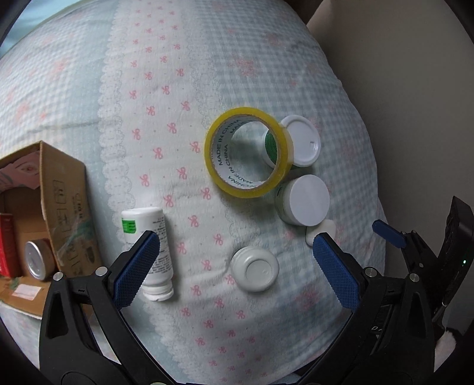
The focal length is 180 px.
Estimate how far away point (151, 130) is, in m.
0.210
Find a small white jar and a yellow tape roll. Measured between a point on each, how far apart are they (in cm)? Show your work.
Small white jar: at (302, 199), depth ≈ 22.1 cm
Yellow tape roll: at (224, 175), depth ≈ 20.9 cm
Offset across the image ≈ 10.1 cm
Depth offset = 22.1 - 20.9 = 1.2 cm
Straight-line distance = sqrt(offset across the image^2 + depth offset^2) = sqrt(10.1^2 + 1.2^2) = 10.2 cm
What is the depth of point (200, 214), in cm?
22.1
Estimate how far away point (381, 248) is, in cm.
32.9
